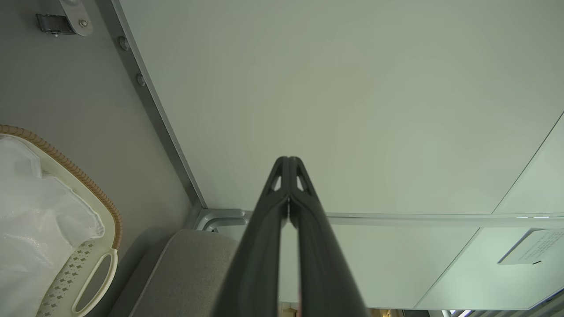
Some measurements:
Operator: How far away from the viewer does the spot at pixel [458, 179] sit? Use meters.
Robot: approx. 0.672 meters
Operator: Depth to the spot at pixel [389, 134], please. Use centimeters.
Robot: approx. 60.7 centimeters
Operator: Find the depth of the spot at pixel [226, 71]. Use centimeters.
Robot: approx. 55.0 centimeters
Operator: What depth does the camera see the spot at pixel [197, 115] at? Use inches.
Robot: approx. 25.0 inches
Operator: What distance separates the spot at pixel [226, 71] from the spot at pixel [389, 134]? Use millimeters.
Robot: approx. 477 millimeters
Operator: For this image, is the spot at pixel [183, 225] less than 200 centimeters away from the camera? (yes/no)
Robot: yes
